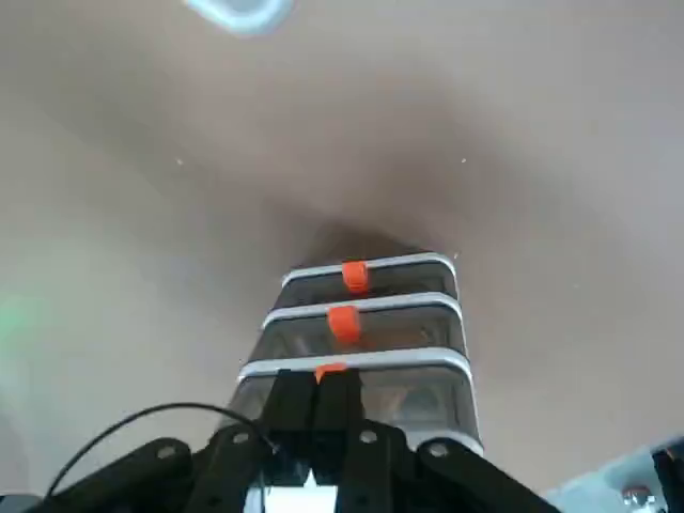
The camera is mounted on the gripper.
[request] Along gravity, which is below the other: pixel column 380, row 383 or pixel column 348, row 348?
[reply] pixel column 348, row 348
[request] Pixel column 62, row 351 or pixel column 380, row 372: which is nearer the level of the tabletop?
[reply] pixel column 62, row 351
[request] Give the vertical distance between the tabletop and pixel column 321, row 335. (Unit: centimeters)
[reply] 7.8 centimeters
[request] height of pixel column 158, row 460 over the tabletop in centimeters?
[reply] 21.0 centimeters
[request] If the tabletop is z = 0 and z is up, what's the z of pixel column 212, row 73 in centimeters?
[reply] 0.0 centimeters
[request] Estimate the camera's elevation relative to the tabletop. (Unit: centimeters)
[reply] 26.0 centimeters
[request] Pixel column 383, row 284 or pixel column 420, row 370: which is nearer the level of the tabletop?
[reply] pixel column 383, row 284
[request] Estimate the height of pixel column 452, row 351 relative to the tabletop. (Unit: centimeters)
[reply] 9.6 centimeters
